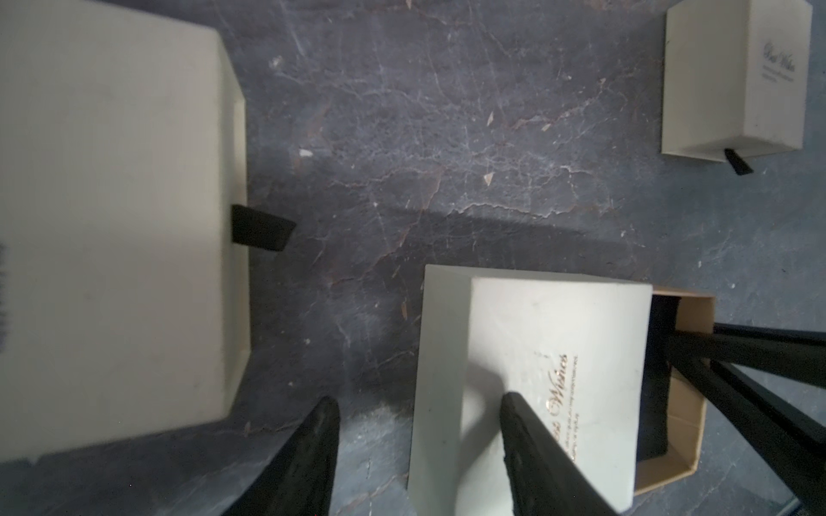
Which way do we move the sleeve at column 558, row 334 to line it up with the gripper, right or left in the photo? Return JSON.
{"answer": "left"}
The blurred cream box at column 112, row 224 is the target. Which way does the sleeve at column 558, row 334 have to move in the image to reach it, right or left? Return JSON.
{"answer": "left"}
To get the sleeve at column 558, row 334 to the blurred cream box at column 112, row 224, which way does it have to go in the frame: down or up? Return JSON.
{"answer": "up"}
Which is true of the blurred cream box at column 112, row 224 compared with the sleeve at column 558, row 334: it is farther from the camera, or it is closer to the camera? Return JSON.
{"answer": "closer"}
